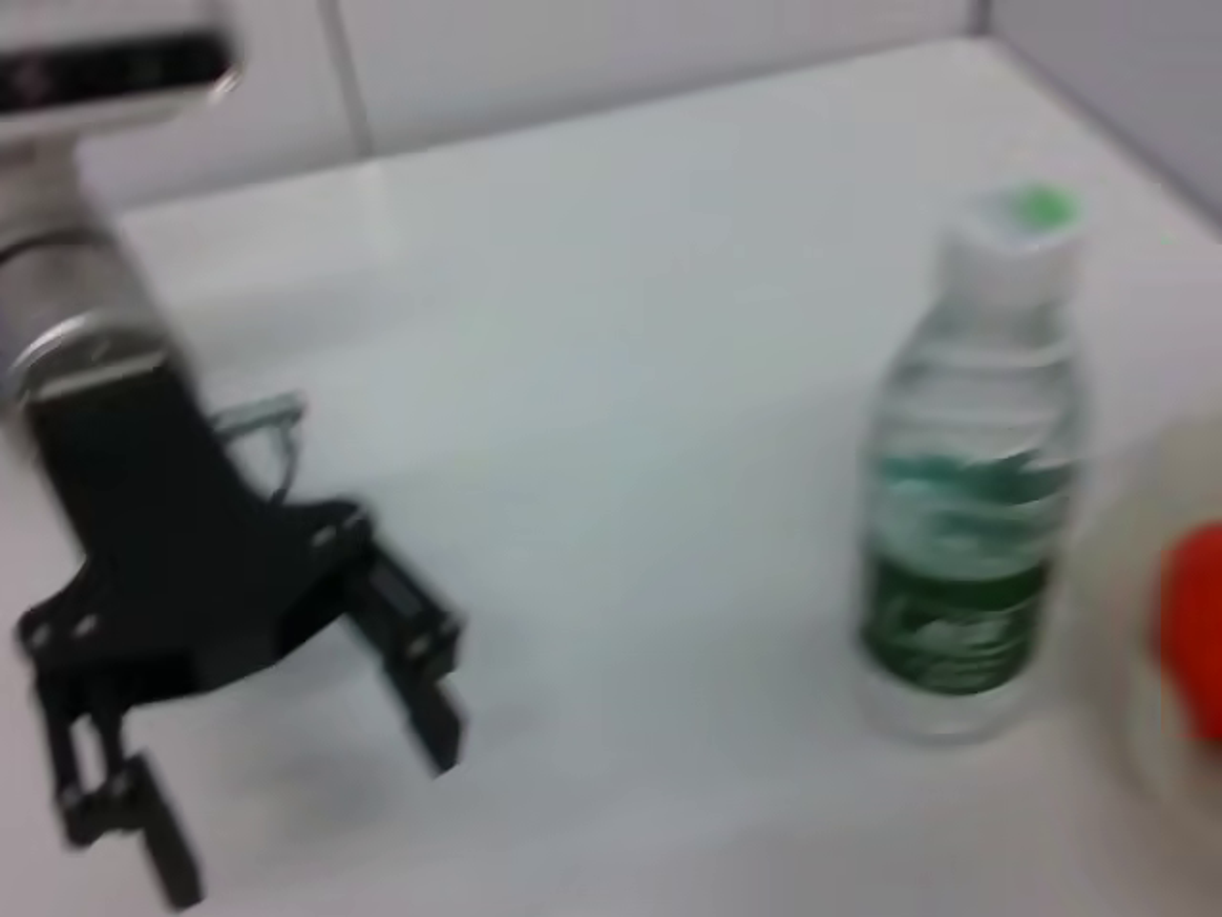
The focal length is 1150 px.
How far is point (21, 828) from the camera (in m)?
0.389
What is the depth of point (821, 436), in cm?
49.1
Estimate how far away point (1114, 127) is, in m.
0.641
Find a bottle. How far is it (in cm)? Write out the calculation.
Pixel: (974, 447)
Opposite edges: (870, 439), (1074, 481)
Size in pixels = sqrt((1074 - 870)**2 + (481 - 439)**2) = 208 px
Actual size ~ 5.4 cm
Distance from the camera = focal length * actual size / size in pixels = 1150 * 5.4 / 208 = 29.9 cm
